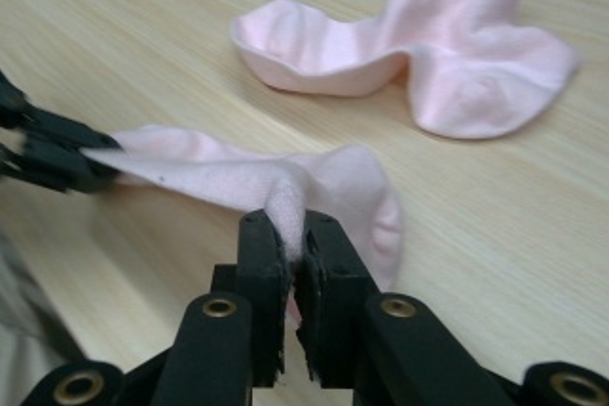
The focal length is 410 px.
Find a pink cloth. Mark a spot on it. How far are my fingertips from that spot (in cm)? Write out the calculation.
Where the fingertips would meet: pixel (282, 241), depth ~ 11.2 cm
Pink cloth: pixel (492, 69), depth ~ 19.1 cm
Ahead = object depth - fingertip depth = 19.1 - 11.2 = 7.9 cm
Right of the fingertips ~ 10.5 cm
Down from the fingertips ~ -7.6 cm
Total distance = sqrt(ahead**2 + right**2 + down**2) = sqrt(7.9**2 + 10.5**2 + (-7.6)**2) = 15.2 cm
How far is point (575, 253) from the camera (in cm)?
15.5
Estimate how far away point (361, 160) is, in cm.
17.4
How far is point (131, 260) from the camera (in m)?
0.191
